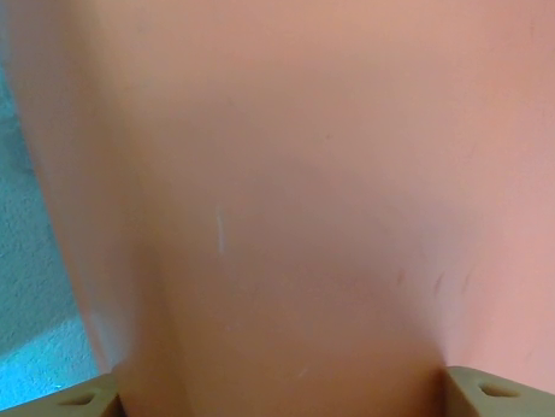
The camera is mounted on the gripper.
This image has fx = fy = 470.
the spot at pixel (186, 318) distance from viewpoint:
2.4 inches
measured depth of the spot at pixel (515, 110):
3.6 inches
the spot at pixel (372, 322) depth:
3.0 inches
